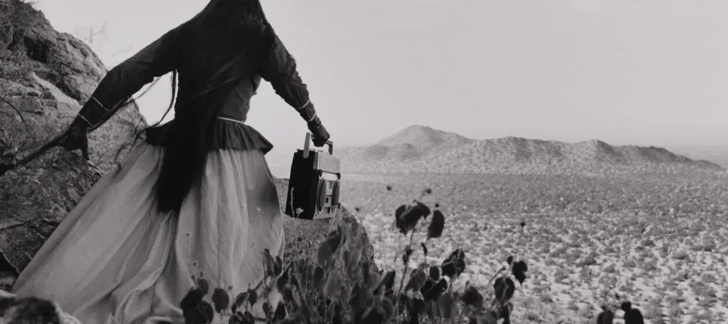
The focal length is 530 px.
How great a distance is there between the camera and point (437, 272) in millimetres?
1641

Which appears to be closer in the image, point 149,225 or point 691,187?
point 149,225

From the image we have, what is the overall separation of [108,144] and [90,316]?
2896mm

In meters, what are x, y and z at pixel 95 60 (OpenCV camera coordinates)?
(-3.71, -1.41, 7.18)

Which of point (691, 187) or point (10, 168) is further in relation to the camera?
point (691, 187)

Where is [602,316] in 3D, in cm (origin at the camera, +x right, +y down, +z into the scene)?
(53, 35, 120)

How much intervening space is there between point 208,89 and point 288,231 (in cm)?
237

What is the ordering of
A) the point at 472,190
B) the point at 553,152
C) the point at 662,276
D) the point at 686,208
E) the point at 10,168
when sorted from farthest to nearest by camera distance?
the point at 553,152 > the point at 472,190 > the point at 686,208 > the point at 662,276 > the point at 10,168

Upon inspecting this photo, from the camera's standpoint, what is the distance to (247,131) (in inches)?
126

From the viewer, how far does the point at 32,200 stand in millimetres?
3508

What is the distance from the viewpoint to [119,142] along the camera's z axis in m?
5.22

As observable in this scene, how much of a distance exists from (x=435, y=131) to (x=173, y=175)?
6373 cm

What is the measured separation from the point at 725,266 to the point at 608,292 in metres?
5.53

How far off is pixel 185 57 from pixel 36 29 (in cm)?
527

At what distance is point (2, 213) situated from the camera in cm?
341

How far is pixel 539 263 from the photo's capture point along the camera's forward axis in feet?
39.2

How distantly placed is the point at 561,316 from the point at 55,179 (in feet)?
21.9

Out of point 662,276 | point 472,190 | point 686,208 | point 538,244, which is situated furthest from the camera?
point 472,190

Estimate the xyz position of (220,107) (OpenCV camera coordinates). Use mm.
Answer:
(-852, -324, 3095)

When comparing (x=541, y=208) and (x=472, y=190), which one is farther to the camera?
(x=472, y=190)

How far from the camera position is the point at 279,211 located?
3.24m

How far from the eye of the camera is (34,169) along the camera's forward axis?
12.0 feet

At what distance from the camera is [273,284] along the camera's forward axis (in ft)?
9.10
